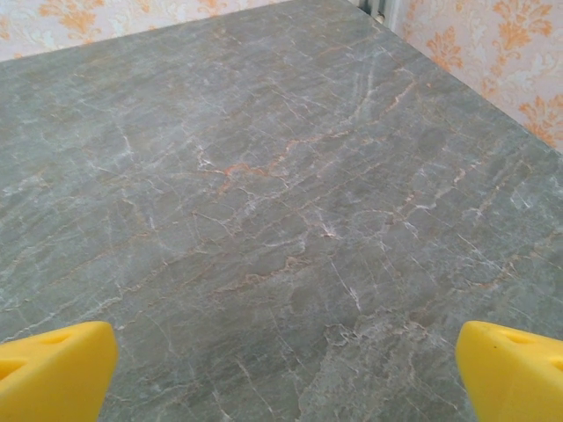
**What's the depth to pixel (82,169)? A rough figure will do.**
243 millimeters

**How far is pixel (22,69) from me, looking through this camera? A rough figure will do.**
344 millimeters

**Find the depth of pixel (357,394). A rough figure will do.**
143 millimeters

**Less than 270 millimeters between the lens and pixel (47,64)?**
No

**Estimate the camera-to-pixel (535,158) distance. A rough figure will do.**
225 millimeters

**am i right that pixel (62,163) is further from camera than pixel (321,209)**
Yes

